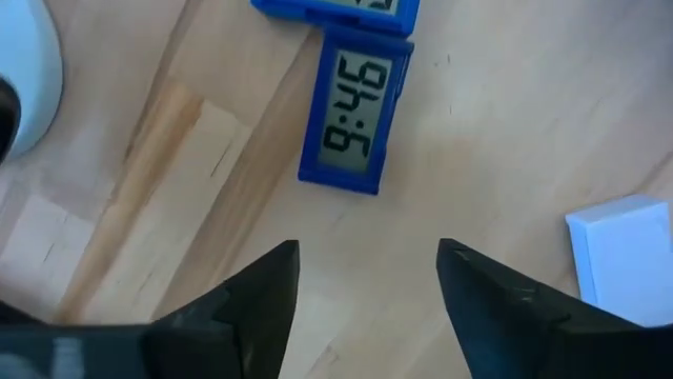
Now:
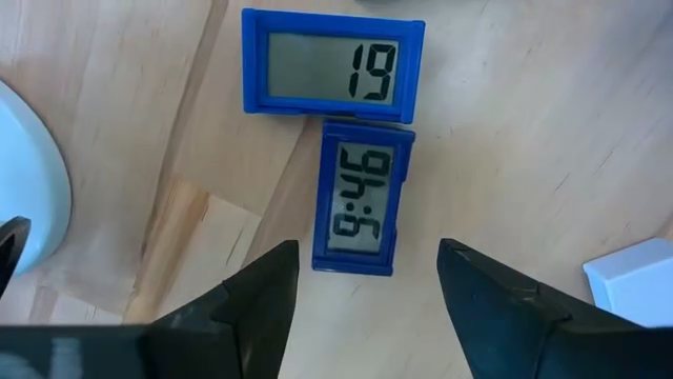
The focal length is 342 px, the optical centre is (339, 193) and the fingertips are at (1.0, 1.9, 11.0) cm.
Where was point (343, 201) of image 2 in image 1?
[337, 112]
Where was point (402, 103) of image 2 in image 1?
[404, 14]
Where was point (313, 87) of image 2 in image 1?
out of view
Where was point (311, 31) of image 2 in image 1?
out of view
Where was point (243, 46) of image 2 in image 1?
out of view
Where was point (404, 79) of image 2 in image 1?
out of view
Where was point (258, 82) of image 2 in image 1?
out of view
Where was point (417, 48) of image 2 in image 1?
out of view
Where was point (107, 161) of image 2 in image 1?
[107, 52]
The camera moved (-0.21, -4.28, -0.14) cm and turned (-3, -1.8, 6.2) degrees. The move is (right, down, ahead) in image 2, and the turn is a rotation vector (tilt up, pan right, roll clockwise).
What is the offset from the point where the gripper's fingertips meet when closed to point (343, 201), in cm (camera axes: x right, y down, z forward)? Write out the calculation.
Same point in image 1: (337, 112)
Lens distortion: small
With the camera's turn undone = (337, 112) rotated by (3, 1.8, -6.2) degrees = (338, 93)
Parallax in y = 93 − 201 = -108 px
Pixels from centre = 93 − 193 = -100 px
Depth = (focal length × move down − pixels from centre × move ahead) ÷ parallax = (342 × (-4.28) − (-100) × (-0.14)) ÷ (-108) = (-1463.76 − 14) ÷ (-108) = -1477.76 ÷ (-108) = 13.7 cm
Right of the camera = (x − centre x) × depth ÷ focal length = (343 − 339) × 13.7 ÷ 342 = 0.2 cm
Down from the camera = (y − centre y) × depth ÷ focal length = (201 − 193) × 13.7 ÷ 342 = 0.3 cm
From the fingertips = (right, down, depth) − fingertips = (0.2, 0.3, 13.7) − (1.0, 1.9, 11.0) = (-0.8, -1.6, 2.7) cm
Between the fingers? no
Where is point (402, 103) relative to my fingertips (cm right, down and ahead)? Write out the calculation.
Same point in image 1: (404, 14)
Lens distortion: small
With the camera's turn undone = (404, 14) rotated by (3, 1.8, -6.2) degrees = (396, -17)
Parallax in y = -17 − 103 = -120 px
Pixels from centre = -17 − 193 = -210 px
Depth = (focal length × move down − pixels from centre × move ahead) ÷ parallax = (342 × (-4.28) − (-210) × (-0.14)) ÷ (-120) = (-1463.76 − 29.4) ÷ (-120) = -1493.16 ÷ (-120) = 12.4 cm
Right of the camera = (x − centre x) × depth ÷ focal length = (402 − 339) × 12.4 ÷ 342 = 2.3 cm
Down from the camera = (y − centre y) × depth ÷ focal length = (103 − 193) × 12.4 ÷ 342 = -3.3 cm
From the fingertips = (right, down, depth) − fingertips = (2.3, -3.3, 12.4) − (1.0, 1.9, 11.0) = (1.3, -5.2, 1.4) cm
Between the fingers? no
